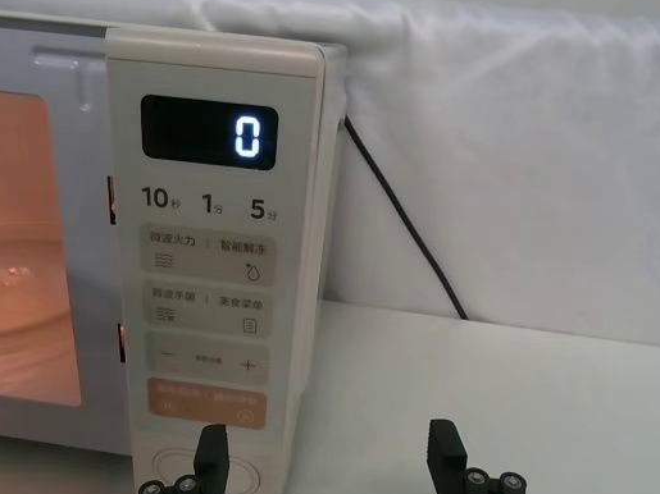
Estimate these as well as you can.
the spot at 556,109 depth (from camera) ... 44.6 centimeters
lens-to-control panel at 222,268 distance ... 21.2 centimeters
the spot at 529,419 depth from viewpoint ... 40.1 centimeters
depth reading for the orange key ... 23.9 centimeters
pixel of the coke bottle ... no coke bottle visible
